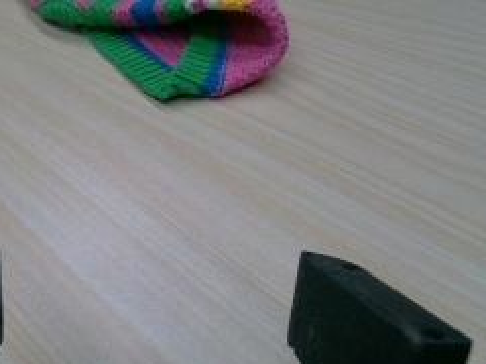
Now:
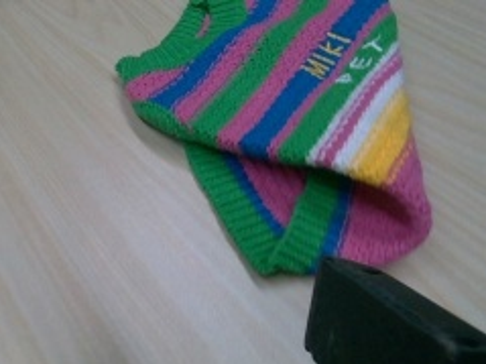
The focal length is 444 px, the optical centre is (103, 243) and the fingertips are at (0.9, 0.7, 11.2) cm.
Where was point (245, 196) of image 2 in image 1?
[142, 55]
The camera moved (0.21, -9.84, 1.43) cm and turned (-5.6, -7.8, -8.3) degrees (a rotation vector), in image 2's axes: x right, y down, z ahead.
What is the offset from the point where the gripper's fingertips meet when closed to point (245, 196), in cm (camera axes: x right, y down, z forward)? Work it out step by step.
Same point in image 1: (142, 55)
Lens distortion: small
Without the rotation = (142, 55) rotated by (5.6, 7.8, 8.3) degrees = (240, 9)
Shift in y = 9 - 196 = -187 px
Pixels from centre = 9 - 243 = -234 px
Depth = (focal length · move down - pixels from centre · move ahead) / shift = (444 · (-9.84) - (-234) · 1.43) / (-187) = (-4368.96 - (-334.62)) / (-187) = -4034.34 / (-187) = 21.6 cm
Right of the camera = (x - centre x) · depth / focal length = (245 - 103) · 21.6 / 444 = 6.9 cm
Down from the camera = (y - centre y) · depth / focal length = (196 - 243) · 21.6 / 444 = -2.3 cm
Offset = (right, down, depth) - fingertips = (6.9, -2.3, 21.6) - (0.9, 0.7, 11.2) = (6.0, -3.0, 10.4) cm
Between the fingers? no
